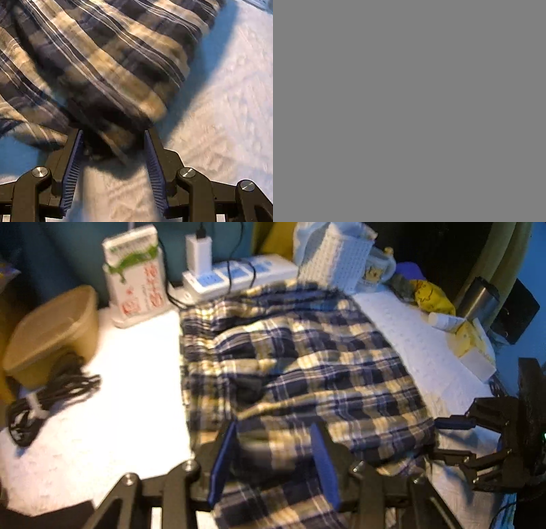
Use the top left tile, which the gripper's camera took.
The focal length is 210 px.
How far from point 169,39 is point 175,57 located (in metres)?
0.016

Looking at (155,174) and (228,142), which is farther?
(228,142)

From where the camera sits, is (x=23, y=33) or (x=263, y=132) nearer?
(x=23, y=33)

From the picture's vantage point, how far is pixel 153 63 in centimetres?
13.7

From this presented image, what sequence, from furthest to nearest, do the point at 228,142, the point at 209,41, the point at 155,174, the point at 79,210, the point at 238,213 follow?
the point at 209,41, the point at 228,142, the point at 79,210, the point at 155,174, the point at 238,213

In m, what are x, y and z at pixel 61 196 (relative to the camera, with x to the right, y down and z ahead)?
(-0.028, 0.034, 0.070)

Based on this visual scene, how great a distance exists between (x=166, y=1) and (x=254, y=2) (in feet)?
0.584

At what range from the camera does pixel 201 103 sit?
0.544ft

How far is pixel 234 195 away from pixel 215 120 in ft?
0.310

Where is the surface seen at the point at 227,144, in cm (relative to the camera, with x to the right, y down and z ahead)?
(7.5, 3.0, 15.5)

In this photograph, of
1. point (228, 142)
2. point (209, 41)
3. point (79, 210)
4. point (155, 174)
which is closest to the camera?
point (155, 174)

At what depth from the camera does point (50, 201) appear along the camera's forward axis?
0.067 metres

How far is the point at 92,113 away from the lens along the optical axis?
12.5 centimetres

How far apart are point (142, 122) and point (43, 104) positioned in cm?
6.7

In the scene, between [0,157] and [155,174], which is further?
[0,157]

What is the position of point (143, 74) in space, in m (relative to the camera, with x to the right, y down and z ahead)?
(0.005, -0.025, 0.136)

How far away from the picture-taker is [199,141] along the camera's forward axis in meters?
0.153

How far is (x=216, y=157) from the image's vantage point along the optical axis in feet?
0.490

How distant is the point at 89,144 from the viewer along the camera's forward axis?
13.1 cm

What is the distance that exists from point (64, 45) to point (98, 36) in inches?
1.04

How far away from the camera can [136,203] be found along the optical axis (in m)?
0.128

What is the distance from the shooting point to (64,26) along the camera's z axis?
137 millimetres

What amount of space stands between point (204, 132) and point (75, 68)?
10.9 cm
